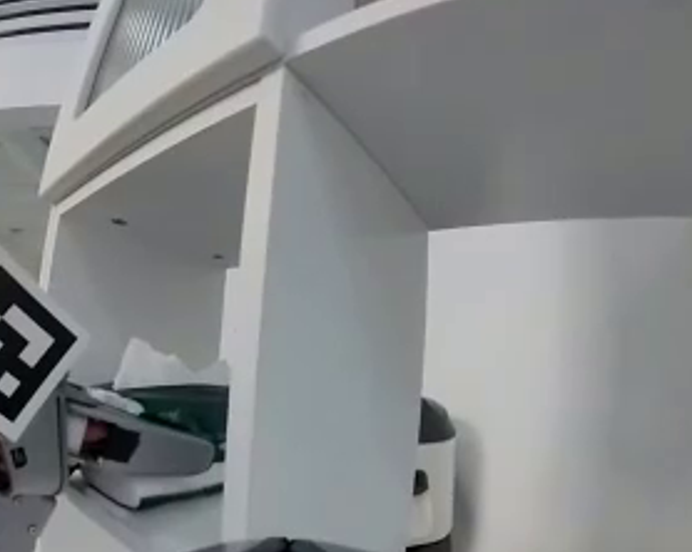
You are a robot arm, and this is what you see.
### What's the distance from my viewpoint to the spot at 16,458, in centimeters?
~12.0 cm

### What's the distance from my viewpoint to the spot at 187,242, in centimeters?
~39.0 cm

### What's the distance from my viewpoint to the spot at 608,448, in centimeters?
~66.5 cm

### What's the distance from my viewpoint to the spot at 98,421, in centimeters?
~15.2 cm

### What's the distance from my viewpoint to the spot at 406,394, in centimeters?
~28.9 cm

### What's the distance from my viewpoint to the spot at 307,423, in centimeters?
~16.7 cm

